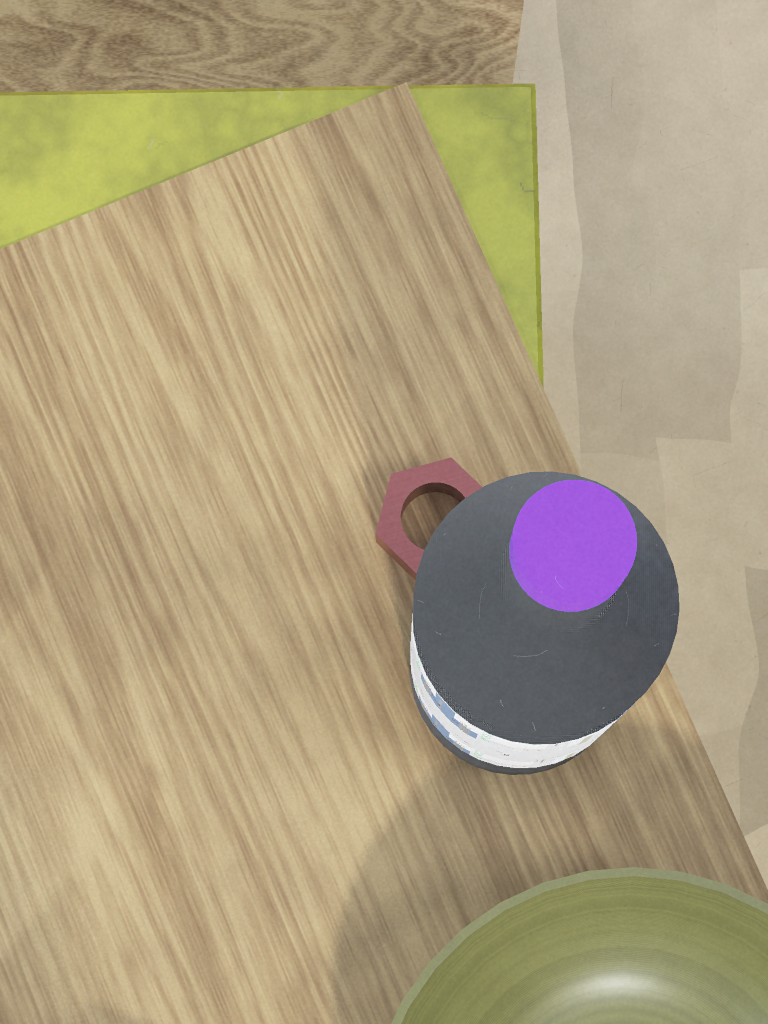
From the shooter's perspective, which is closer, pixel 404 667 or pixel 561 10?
pixel 404 667

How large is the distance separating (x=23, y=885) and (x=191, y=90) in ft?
0.981

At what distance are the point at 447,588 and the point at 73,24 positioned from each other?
23.25 inches

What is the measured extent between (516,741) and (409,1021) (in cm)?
14.2

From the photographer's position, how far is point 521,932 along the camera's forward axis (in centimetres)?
85.8

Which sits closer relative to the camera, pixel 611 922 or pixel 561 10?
pixel 611 922

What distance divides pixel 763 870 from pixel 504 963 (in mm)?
851

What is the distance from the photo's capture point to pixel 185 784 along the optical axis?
0.897 metres

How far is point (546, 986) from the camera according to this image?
34.44 inches

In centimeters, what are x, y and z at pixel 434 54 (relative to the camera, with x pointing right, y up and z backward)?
(2.5, 22.8, -125.5)

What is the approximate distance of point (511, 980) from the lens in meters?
0.869

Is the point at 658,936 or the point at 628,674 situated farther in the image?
the point at 658,936

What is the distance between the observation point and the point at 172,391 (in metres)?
0.920

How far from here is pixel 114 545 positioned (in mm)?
911

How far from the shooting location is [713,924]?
859mm

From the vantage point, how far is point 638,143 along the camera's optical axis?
5.793 feet

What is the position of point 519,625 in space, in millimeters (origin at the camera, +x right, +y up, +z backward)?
(36, -30, -668)

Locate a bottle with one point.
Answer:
(538,620)
